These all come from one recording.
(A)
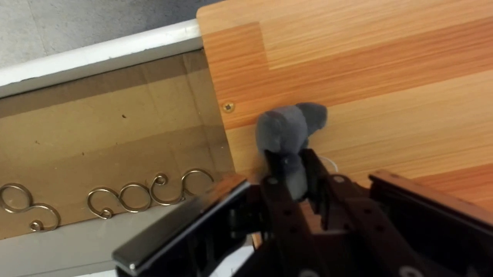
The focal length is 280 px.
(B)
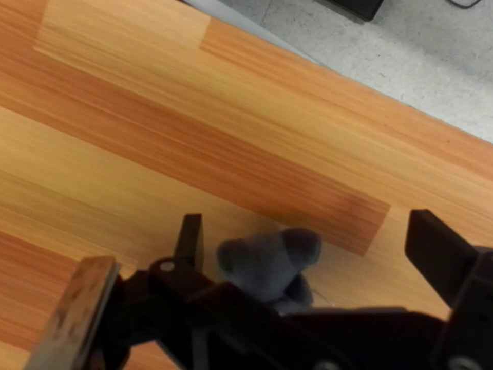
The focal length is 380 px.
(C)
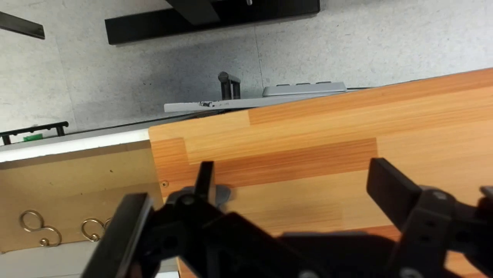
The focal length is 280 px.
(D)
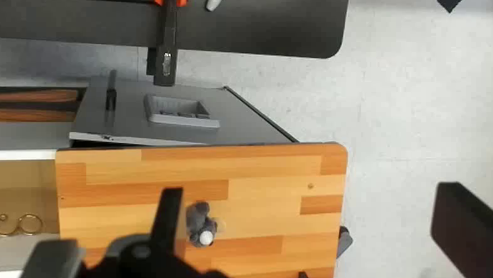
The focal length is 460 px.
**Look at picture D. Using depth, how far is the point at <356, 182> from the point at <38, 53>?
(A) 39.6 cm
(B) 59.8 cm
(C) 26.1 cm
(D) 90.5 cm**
D

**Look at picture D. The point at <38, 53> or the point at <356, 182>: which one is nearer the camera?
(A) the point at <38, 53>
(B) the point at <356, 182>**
A

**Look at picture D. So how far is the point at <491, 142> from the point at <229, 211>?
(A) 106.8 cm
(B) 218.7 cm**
A

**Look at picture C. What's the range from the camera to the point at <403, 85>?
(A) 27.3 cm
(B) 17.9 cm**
A

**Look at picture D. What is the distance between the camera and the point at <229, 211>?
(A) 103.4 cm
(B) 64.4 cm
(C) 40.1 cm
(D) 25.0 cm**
B

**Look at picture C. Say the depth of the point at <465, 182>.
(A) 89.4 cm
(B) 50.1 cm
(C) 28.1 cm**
C

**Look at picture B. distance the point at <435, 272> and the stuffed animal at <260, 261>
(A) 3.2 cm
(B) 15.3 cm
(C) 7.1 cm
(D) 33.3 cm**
C

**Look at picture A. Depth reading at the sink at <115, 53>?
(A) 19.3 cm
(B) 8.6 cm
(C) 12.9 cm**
A

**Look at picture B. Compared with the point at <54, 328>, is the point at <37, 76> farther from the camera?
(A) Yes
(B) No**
A

